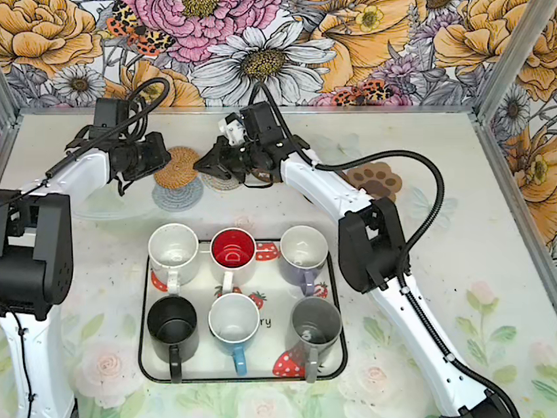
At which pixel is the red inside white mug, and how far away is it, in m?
(233, 250), 0.965 m
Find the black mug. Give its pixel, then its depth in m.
(172, 325), 0.875 m
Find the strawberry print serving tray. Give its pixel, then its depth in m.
(264, 327), 0.892 m
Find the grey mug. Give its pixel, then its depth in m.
(317, 323), 0.851 m
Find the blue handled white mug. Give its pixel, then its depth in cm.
(233, 319), 85.9 cm
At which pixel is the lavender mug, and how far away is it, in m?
(303, 252), 0.969 m
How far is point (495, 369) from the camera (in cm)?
84.9
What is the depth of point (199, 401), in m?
0.811
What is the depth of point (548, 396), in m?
0.818
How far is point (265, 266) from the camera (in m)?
0.968
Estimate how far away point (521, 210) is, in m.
1.115
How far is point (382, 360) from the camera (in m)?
0.858
